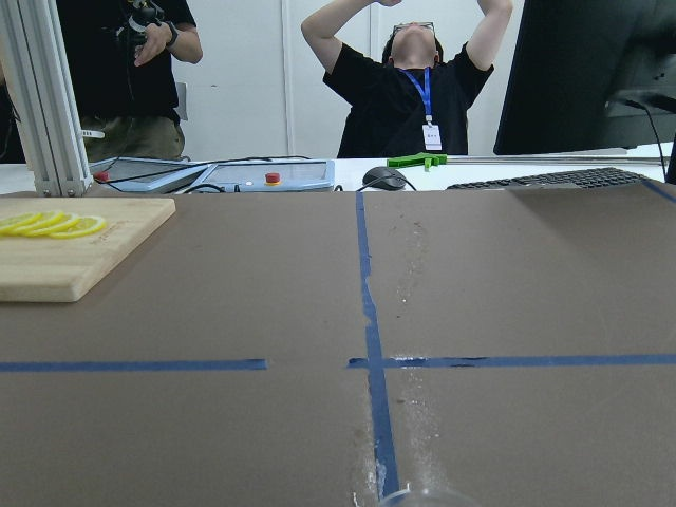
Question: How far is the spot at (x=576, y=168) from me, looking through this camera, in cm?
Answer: 117.1cm

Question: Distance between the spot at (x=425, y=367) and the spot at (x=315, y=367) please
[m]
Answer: 0.071m

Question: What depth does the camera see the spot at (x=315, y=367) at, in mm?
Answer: 318mm

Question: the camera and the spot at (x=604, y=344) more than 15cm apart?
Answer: yep

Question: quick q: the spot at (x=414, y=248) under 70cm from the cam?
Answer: yep

